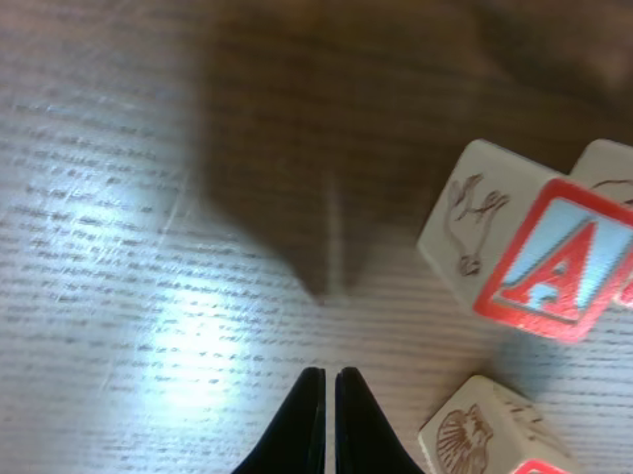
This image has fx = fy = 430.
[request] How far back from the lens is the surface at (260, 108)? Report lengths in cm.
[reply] About 8.9 cm
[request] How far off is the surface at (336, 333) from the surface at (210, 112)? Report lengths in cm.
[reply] About 6.5 cm
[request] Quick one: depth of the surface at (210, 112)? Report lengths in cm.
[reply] About 8.8 cm
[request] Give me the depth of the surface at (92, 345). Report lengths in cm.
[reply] About 10.8 cm
